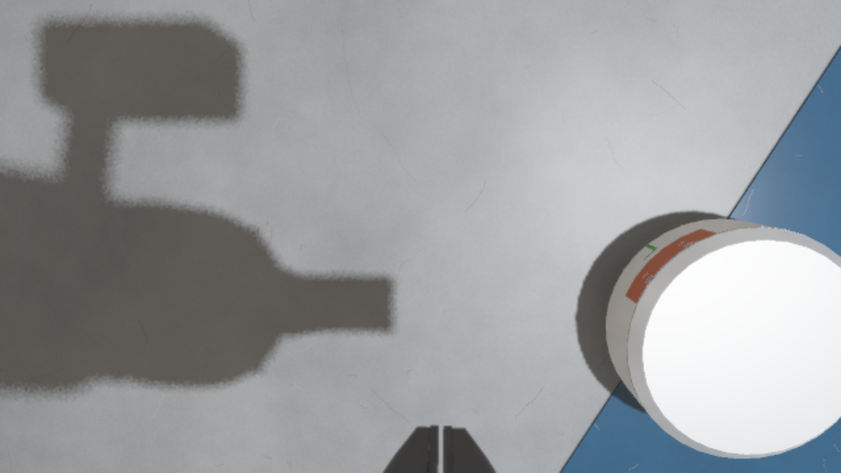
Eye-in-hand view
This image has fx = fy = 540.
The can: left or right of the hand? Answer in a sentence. To bring the tool in line with the can, nudge it right.
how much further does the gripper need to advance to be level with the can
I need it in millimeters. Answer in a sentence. Only counting the approach direction, the can is forward of the fingertip plane by 63 mm.
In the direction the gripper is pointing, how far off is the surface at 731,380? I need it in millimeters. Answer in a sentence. Counting only the direction the gripper points, the surface at 731,380 is ahead of the jaw tips by 63 mm.
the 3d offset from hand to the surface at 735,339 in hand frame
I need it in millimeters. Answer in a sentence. The three-part move needed to put the fingertips on the surface at 735,339 is 101 mm right, 7 mm up and 63 mm forward.
